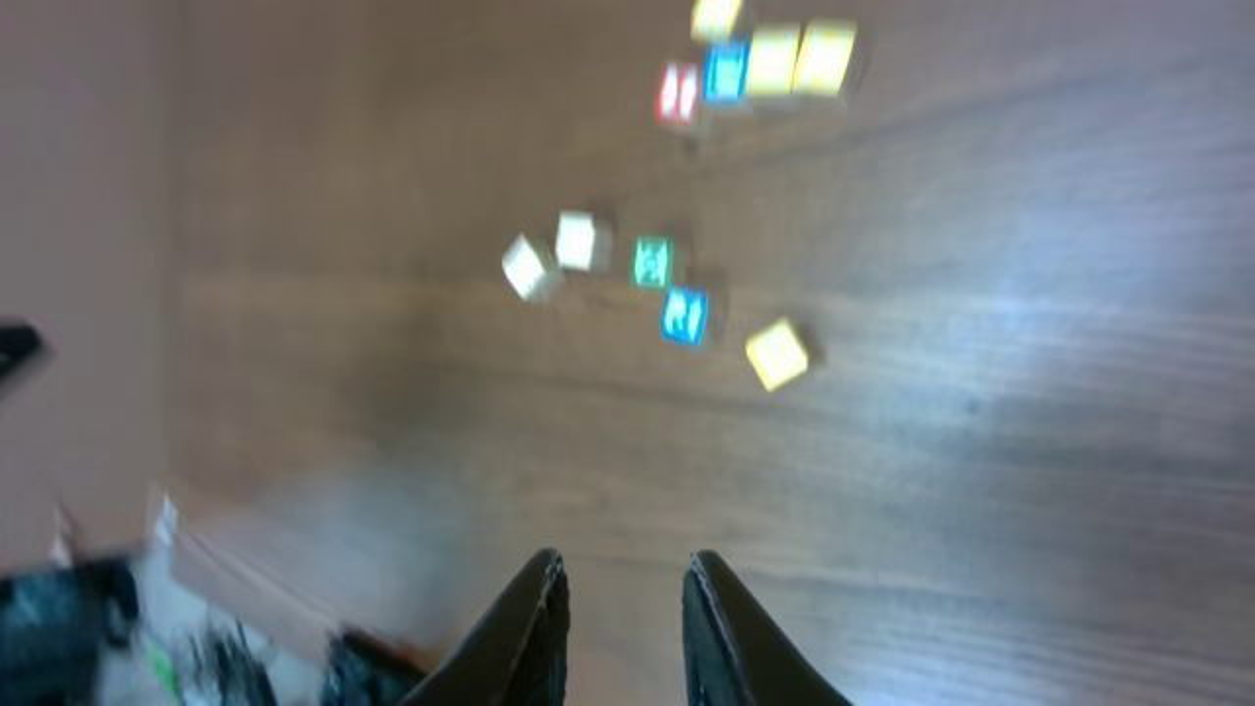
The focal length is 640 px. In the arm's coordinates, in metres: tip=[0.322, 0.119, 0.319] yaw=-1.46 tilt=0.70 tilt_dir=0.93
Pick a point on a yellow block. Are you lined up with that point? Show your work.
Yellow block: at (773, 350)
Spot straight below the gripper: (913, 424)
Offset right in the picture ≈ -0.076 m
Offset up in the picture ≈ 0.045 m
Picture right, in the arm's axes = (cos(yaw), sin(yaw)) = (cos(-1.46), sin(-1.46)) = (0.111, -0.994)
Picture up, in the arm's axes = (-sin(yaw), cos(yaw)) = (0.994, 0.111)
Move = offset right × picture right + offset up × picture up = -0.076 × (0.111, -0.994) + 0.045 × (0.994, 0.111) = (0.036, 0.081) m
Target = tip + move = (0.322, 0.119) + (0.036, 0.081) = (0.358, 0.200) m
Length of the move = √(0.036² + 0.081²) = 0.089 m
Lined up (within 0.02 m)? 0.089 ≥ 0.02, so no
